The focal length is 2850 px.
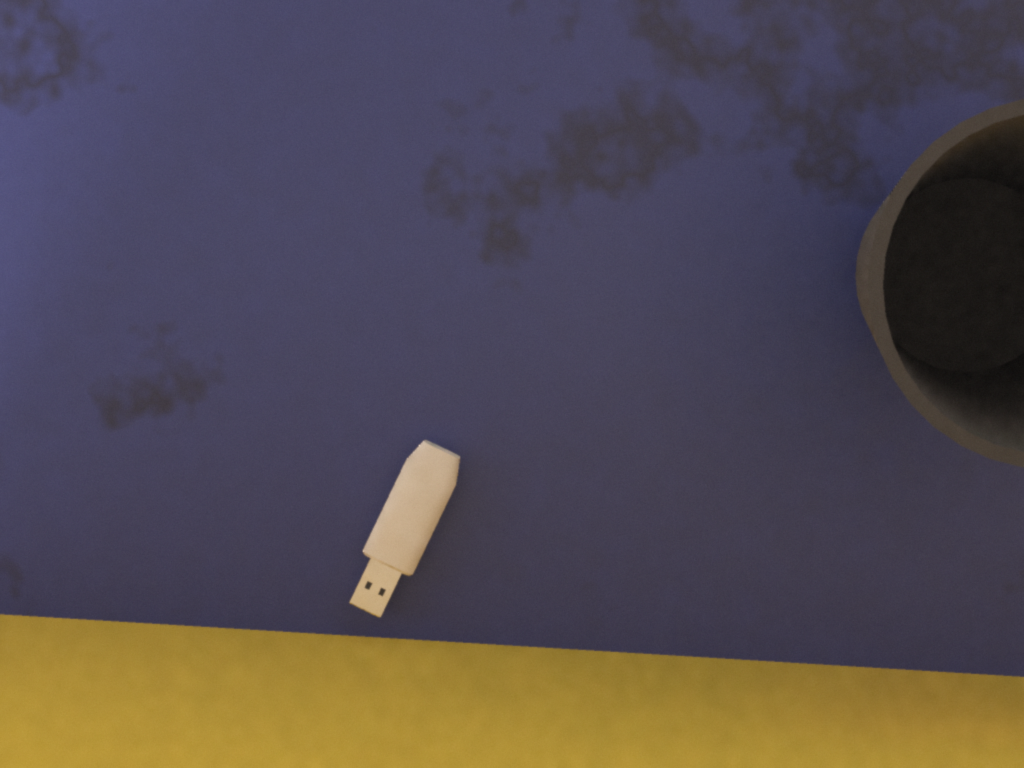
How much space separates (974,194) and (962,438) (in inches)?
4.79

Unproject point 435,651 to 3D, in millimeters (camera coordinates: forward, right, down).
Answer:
(662, -18, 62)

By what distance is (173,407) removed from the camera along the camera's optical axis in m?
0.676

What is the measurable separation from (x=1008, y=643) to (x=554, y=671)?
11.4 cm

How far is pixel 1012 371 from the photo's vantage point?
0.660 meters

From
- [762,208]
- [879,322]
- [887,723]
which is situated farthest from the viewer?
[762,208]

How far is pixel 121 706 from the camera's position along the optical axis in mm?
564

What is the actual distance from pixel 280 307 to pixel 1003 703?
19.1 centimetres

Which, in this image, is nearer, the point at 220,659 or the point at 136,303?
the point at 220,659

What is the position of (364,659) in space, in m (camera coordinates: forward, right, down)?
(0.644, -0.033, 0.062)

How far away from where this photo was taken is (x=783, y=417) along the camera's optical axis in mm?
676

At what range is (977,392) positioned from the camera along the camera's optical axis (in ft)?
2.097

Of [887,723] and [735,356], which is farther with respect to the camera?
[735,356]

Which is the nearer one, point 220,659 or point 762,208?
point 220,659

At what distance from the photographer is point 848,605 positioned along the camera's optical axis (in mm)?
679

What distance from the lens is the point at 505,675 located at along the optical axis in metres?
0.633

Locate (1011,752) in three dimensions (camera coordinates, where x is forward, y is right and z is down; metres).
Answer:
(0.574, 0.100, 0.074)

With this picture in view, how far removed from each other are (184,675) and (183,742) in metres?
0.077

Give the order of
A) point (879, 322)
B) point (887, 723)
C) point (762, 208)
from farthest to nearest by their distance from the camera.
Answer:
point (762, 208), point (887, 723), point (879, 322)

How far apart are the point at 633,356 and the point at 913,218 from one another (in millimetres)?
73

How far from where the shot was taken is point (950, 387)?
2.093 ft

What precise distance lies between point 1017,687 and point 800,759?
0.127 m

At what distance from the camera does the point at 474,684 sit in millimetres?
618
